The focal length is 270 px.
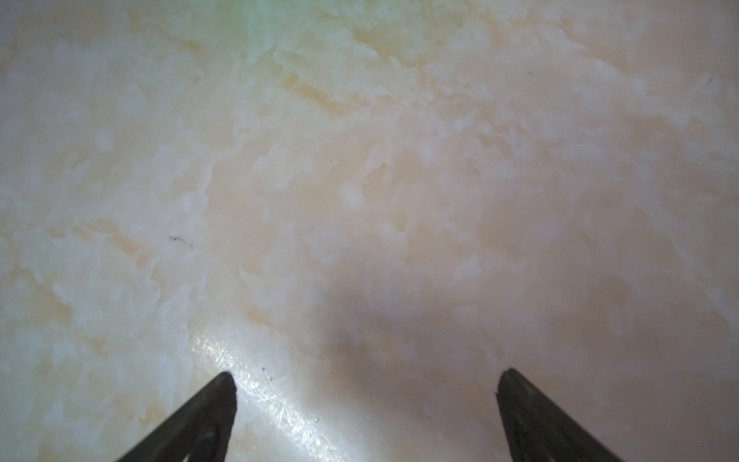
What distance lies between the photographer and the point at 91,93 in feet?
0.603

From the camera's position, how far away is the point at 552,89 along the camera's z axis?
0.543 feet

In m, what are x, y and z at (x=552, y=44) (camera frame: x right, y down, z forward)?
(0.115, -0.110, 0.171)

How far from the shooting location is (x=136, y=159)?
172 millimetres

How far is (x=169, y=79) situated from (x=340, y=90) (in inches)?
4.72

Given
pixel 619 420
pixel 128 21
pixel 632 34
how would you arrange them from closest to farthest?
pixel 619 420, pixel 632 34, pixel 128 21

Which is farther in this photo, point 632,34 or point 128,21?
point 128,21

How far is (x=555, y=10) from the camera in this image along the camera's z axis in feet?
0.575

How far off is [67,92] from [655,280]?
384 mm

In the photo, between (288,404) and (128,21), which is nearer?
(288,404)

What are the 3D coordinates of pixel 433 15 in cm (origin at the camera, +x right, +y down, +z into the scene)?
(4.2, -13.4, 18.0)

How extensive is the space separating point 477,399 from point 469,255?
2.72 inches

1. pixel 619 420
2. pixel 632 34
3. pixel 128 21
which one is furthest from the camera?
pixel 128 21

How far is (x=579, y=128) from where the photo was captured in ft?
0.524

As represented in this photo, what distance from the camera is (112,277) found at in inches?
6.24

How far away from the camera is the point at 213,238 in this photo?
159 mm

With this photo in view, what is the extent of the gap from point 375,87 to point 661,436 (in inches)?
9.00

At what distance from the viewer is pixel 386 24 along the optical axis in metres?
0.181

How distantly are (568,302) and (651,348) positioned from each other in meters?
0.043

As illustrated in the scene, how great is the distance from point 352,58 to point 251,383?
0.640 feet

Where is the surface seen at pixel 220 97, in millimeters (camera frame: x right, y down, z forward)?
(-100, -84, 177)

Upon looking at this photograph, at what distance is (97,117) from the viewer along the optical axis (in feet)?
0.591
